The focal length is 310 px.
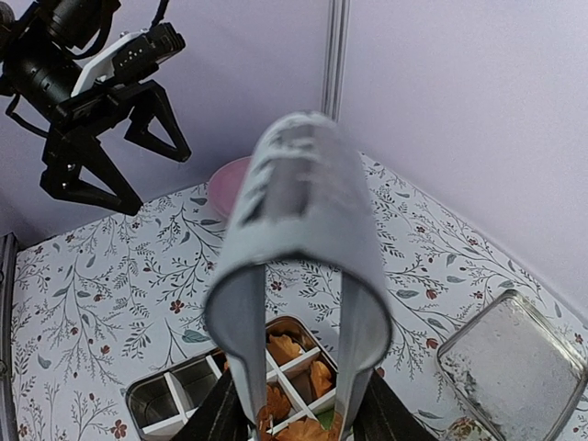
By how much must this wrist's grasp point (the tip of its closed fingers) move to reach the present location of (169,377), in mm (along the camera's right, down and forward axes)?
(-111, 87, 142)

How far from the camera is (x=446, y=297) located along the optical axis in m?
0.371

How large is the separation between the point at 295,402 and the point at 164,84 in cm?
49.5

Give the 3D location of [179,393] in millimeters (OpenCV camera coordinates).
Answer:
(-101, 153, 231)

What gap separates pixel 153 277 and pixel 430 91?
52.5cm

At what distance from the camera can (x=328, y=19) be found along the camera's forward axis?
22.28 inches

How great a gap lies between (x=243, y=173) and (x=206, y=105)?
0.145 meters

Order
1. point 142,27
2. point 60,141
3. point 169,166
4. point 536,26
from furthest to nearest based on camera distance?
point 169,166, point 142,27, point 536,26, point 60,141

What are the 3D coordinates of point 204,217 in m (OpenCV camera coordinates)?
(-0.142, -0.002, 0.478)

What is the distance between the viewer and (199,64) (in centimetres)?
47.9

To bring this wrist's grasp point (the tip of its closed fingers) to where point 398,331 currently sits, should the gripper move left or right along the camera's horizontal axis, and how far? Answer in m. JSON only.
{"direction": "right", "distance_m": 0.119}

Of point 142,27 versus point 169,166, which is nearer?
point 142,27

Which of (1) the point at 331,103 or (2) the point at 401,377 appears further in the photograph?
(1) the point at 331,103

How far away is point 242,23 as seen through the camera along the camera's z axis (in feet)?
1.561

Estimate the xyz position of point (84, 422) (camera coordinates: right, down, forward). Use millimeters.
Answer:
(-217, 210, 224)

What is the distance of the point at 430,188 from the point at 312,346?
1.330 feet

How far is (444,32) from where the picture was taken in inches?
16.01

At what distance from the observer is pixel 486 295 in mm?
371

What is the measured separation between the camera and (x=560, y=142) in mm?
318

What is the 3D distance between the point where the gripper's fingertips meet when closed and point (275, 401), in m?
0.184

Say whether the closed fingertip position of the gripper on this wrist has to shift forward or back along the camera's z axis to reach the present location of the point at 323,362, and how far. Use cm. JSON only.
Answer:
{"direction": "forward", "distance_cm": 17.3}

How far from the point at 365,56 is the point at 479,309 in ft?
1.662

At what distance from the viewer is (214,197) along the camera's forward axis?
50.1cm

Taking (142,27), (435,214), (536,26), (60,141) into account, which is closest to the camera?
(60,141)

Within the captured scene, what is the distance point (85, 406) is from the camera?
23.8 centimetres

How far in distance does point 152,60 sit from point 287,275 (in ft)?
0.964

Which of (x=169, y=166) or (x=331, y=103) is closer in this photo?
(x=169, y=166)
